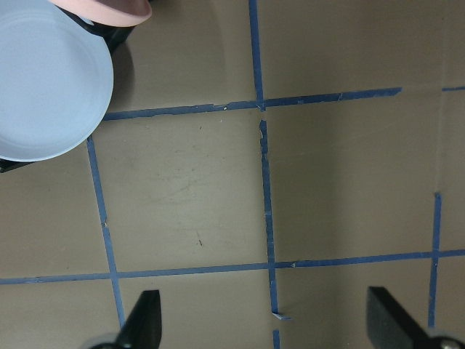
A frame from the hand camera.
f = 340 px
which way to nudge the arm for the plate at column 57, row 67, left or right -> left
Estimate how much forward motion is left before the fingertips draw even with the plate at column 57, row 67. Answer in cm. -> 29
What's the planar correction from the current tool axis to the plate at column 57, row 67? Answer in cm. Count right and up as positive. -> [-24, 16]
